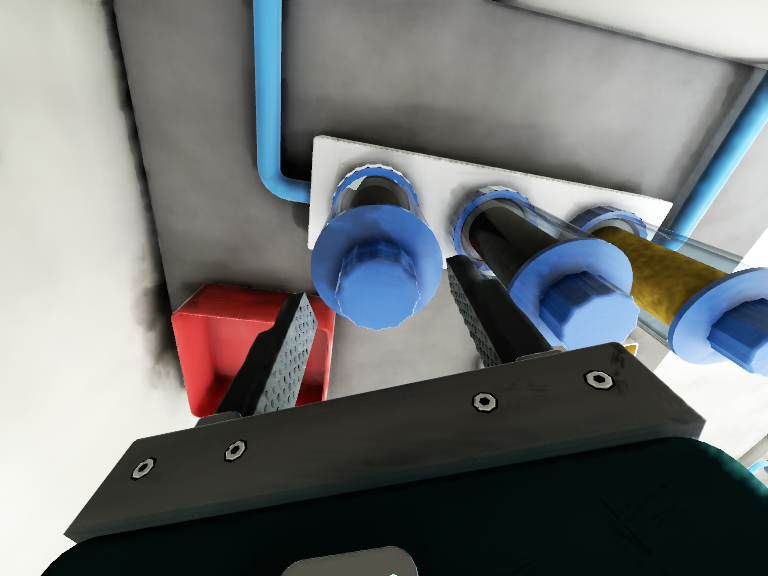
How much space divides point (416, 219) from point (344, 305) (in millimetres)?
59

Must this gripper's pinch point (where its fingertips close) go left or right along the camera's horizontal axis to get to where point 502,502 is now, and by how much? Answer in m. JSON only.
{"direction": "right", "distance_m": 0.019}

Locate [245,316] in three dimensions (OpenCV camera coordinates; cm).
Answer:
(-15.1, 3.1, 32.9)

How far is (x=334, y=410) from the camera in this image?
0.209ft

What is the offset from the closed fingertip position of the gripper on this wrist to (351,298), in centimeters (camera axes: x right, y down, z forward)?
(-1.3, 0.3, -0.5)

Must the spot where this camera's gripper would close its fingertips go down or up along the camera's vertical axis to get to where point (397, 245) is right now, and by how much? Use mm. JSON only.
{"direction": "up", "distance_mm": 24}

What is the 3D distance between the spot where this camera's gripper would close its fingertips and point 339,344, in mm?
299

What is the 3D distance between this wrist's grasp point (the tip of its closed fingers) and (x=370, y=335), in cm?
28.4

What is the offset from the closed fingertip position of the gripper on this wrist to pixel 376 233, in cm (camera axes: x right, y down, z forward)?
(-0.1, -3.1, 0.6)

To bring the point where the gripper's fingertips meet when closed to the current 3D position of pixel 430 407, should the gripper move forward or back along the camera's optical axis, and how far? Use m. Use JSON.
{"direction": "back", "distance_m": 0.094}

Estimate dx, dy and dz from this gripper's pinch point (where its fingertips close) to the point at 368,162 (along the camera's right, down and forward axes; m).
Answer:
(-0.012, -0.120, 0.130)

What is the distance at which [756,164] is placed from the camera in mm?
334

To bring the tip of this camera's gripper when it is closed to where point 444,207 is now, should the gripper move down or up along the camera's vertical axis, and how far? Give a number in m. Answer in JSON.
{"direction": "up", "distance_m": 0.083}

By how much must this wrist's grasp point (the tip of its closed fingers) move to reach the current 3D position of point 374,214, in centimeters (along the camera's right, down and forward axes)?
(-0.2, -4.0, 0.4)

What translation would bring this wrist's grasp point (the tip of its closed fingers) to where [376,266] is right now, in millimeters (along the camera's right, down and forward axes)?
(-1, -12, -13)

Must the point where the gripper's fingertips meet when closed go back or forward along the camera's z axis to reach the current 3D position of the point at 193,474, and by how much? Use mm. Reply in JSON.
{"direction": "back", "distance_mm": 94}

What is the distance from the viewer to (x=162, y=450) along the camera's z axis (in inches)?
2.60

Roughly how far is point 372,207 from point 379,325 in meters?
0.061

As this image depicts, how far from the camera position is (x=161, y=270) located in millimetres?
386

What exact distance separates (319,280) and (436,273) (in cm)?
6.8
